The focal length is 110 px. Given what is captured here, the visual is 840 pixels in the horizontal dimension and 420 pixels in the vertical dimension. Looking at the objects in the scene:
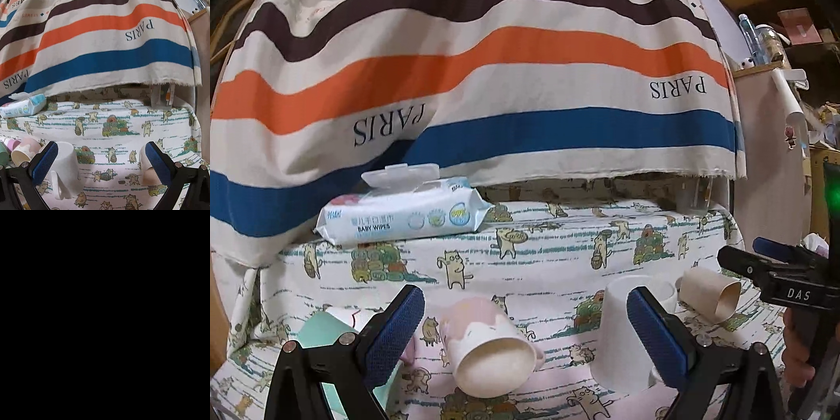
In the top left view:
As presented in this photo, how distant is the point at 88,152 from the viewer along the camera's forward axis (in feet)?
0.991

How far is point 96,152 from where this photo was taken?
11.89 inches

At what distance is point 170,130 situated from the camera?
291mm

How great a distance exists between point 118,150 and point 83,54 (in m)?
0.312

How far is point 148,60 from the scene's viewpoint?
24.5cm

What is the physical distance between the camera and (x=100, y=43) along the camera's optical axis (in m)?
0.281

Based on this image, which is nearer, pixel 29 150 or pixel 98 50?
pixel 29 150

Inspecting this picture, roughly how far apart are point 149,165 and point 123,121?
0.458 feet

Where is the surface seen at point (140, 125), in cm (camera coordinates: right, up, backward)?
(10.4, -5.8, -28.8)

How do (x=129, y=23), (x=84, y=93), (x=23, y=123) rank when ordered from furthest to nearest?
(x=84, y=93), (x=23, y=123), (x=129, y=23)

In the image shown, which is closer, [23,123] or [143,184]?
[143,184]

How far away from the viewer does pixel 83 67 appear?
301mm

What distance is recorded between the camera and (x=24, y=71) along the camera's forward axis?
325 millimetres

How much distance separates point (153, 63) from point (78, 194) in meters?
0.354

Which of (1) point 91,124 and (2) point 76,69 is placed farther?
(2) point 76,69

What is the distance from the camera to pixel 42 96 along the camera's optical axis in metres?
0.362

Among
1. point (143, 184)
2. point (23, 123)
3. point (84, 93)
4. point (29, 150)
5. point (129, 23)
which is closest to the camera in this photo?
point (143, 184)

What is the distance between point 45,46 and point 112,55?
240 millimetres

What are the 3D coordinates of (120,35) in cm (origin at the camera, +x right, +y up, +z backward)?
(5.2, 22.6, -28.8)

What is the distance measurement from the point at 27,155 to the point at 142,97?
0.449 metres

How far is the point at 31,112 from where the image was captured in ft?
0.933

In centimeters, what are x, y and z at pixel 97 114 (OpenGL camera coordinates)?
(-2.1, -2.6, -28.8)

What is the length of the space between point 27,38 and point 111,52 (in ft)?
1.164
